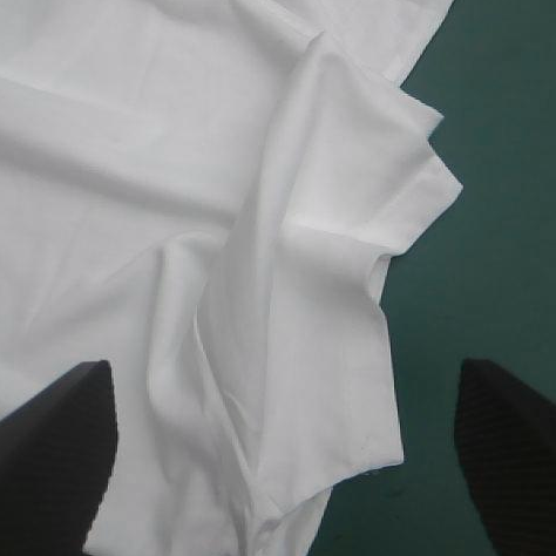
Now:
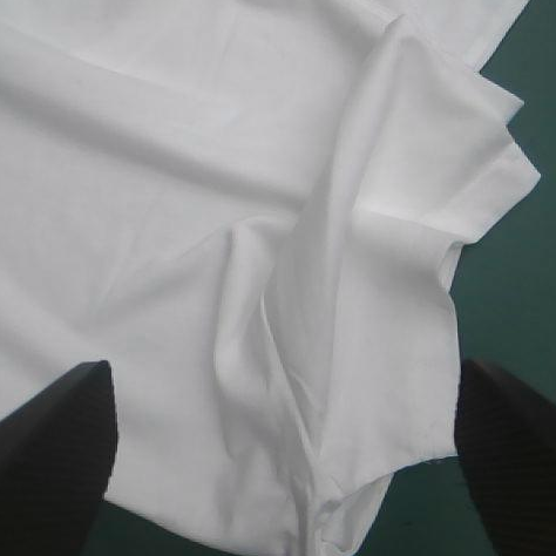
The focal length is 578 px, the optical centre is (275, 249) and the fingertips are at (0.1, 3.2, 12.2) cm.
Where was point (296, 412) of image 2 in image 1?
[232, 432]
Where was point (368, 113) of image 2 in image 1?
[294, 129]
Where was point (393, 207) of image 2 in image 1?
[322, 221]
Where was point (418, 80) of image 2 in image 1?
[341, 96]
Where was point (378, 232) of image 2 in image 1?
[307, 247]
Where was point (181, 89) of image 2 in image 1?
[106, 106]
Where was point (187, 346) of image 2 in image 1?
[119, 369]
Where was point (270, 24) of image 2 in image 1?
[195, 38]
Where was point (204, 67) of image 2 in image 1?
[130, 83]
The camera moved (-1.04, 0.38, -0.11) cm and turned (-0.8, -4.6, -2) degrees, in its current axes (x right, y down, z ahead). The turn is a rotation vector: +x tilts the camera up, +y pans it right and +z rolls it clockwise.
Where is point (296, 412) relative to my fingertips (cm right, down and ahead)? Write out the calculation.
Match in image 1: (232, 432)
Lens distortion: small, but there's too little parallax to triangulate reliably
Depth by eye ~ 27.2 cm
Right of the camera = (x - centre x) * depth / focal length = (296 - 275) * 27.2 / 578 = 1.0 cm
Down from the camera = (y - centre y) * depth / focal length = (412 - 249) * 27.2 / 578 = 7.7 cm
From the fingertips = (right, down, depth) - fingertips = (1.0, 7.7, 27.2) - (0.1, 3.2, 12.2) = (0.9, 4.5, 15.0) cm
Between the fingers? no
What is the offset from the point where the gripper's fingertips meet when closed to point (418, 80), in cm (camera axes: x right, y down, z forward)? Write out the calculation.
Match in image 1: (341, 96)
Lens distortion: small, but there's too little parallax to triangulate reliably
Depth by eye ~ 27.2 cm
Right of the camera = (x - centre x) * depth / focal length = (418 - 275) * 27.2 / 578 = 6.7 cm
Down from the camera = (y - centre y) * depth / focal length = (80 - 249) * 27.2 / 578 = -8.0 cm
From the fingertips = (right, down, depth) - fingertips = (6.7, -8.0, 27.2) - (0.1, 3.2, 12.2) = (6.6, -11.2, 15.0) cm
Between the fingers? no
